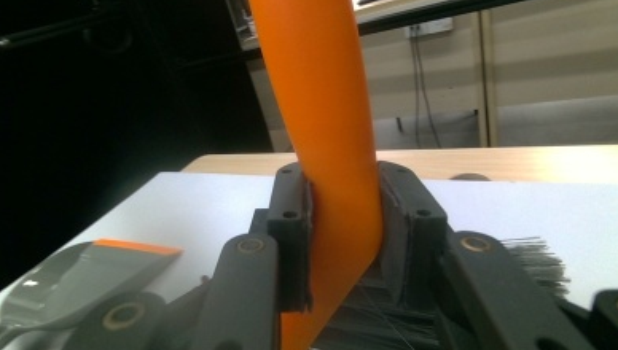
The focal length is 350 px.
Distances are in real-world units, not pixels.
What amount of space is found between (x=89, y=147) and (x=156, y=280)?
117.9 centimetres

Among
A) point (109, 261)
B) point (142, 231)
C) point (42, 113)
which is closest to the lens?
point (109, 261)

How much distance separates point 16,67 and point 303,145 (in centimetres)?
148.4

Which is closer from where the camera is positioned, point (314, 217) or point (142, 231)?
point (314, 217)

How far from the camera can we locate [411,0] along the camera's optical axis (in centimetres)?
103.8

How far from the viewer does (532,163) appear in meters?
0.394

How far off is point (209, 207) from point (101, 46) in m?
1.242

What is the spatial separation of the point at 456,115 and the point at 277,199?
76.64 inches

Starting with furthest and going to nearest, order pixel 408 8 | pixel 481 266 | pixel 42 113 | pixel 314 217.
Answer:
pixel 42 113
pixel 408 8
pixel 314 217
pixel 481 266

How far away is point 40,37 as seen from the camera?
1184mm

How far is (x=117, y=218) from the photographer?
55.9 cm

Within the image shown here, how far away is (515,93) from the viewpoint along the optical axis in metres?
1.311

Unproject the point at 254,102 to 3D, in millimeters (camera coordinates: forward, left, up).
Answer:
(1432, 228, 301)

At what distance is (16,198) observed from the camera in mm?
1134

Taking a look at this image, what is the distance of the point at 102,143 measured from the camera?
4.502 feet

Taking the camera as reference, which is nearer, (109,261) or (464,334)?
(464,334)

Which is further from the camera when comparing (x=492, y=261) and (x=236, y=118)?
(x=236, y=118)

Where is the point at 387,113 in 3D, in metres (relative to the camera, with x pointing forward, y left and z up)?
(1.567, -0.358, 0.279)

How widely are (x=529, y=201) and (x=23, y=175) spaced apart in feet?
4.684

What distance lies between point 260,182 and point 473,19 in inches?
44.62

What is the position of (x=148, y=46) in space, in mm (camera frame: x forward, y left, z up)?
(1452, 678, 544)

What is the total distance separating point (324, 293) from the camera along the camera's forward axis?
9.2 cm

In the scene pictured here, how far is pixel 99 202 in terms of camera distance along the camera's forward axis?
135.9 centimetres
